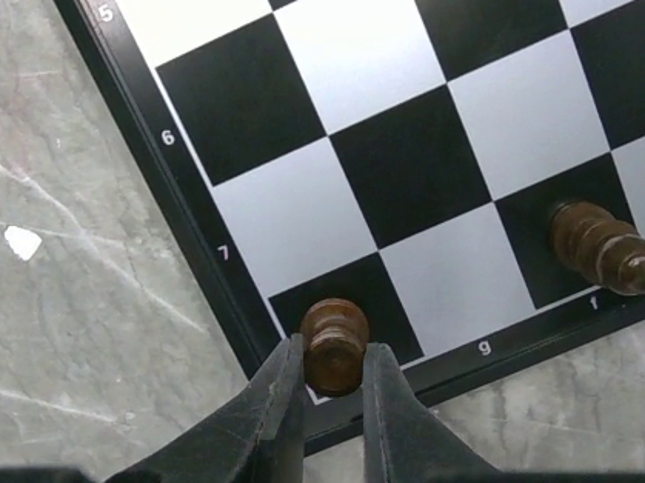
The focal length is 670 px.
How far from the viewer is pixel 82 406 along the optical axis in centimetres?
20.2

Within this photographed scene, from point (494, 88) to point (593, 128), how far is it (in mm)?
27

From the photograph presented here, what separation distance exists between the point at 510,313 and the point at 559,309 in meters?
0.01

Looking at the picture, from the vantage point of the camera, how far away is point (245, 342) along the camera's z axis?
0.18 m

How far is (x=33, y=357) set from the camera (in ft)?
0.65

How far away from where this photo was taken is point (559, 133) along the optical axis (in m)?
0.16

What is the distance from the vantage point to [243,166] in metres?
0.17

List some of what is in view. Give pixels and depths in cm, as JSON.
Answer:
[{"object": "board", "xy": [359, 46], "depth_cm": 16.2}]

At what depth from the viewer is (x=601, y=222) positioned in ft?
0.48

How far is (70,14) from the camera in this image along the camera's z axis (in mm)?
165

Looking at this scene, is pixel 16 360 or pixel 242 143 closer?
pixel 242 143

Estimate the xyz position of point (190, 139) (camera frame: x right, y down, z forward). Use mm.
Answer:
(-32, -25, 168)

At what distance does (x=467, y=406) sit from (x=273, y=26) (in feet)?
0.39

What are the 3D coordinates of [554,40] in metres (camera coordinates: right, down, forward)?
(0.056, -0.048, 0.159)

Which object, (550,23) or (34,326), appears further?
(34,326)

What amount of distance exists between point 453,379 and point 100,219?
10.7 cm

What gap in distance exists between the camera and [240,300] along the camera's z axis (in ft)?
0.58
